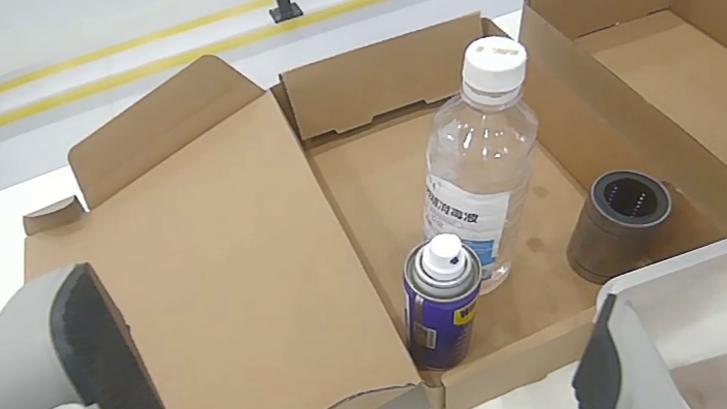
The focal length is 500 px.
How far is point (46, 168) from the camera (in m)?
1.835
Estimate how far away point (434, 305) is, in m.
0.274
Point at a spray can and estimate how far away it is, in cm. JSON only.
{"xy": [442, 274], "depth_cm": 26.5}
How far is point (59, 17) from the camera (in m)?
1.991
